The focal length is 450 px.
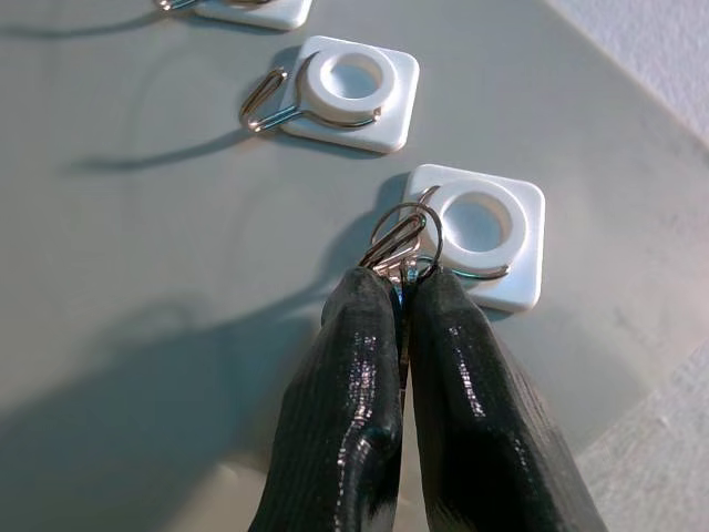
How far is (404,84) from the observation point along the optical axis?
145 millimetres

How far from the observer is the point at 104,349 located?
0.11m

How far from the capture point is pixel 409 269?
0.11 m

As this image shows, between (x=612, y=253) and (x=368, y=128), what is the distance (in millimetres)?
82

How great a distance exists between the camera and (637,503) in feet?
0.36

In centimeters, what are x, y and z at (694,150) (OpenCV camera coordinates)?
(11.5, -3.8, 14.9)

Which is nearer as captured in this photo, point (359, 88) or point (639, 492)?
point (639, 492)

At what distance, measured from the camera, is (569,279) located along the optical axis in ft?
0.42

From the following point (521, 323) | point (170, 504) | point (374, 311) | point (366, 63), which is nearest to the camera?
point (374, 311)

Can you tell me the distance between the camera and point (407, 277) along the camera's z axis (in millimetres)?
105

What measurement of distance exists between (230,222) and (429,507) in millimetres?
87

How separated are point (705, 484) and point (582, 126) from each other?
0.356 ft

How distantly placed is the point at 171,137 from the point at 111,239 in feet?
0.12

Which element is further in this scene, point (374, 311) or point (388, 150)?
point (388, 150)

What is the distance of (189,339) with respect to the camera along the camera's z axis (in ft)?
0.37

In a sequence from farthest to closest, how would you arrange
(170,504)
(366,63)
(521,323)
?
(366,63) > (521,323) > (170,504)

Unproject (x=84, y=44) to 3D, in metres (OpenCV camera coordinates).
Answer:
(-0.086, -0.069, 0.142)

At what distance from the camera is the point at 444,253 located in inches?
4.71

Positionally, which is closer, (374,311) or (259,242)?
(374,311)

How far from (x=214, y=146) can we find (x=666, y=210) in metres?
0.14

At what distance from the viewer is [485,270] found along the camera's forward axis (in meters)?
0.12

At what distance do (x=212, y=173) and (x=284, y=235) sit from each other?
29 millimetres

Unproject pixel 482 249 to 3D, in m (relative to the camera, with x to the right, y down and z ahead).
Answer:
(0.036, -0.003, 0.124)
